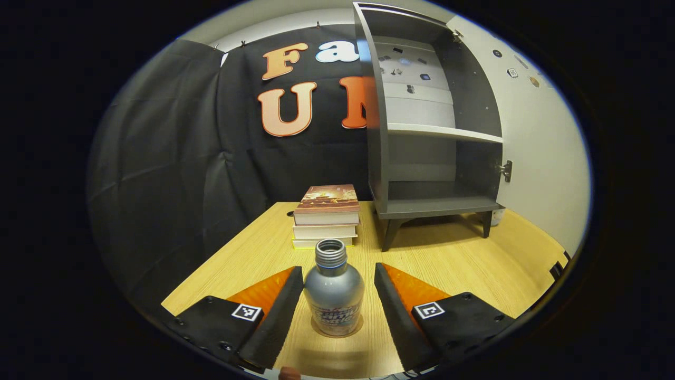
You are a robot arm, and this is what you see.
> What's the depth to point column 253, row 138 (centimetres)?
80.2 centimetres from the camera.
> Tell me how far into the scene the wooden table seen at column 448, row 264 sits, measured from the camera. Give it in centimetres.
31.0 centimetres or so.
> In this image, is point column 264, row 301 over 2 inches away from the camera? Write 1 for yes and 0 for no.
1
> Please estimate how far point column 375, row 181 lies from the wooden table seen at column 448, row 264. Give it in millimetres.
Looks like 313 millimetres.
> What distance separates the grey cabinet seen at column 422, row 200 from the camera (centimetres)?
The camera is 39.6 centimetres from the grey cabinet seen at column 422, row 200.
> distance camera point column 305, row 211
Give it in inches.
It's roughly 17.1 inches from the lens.
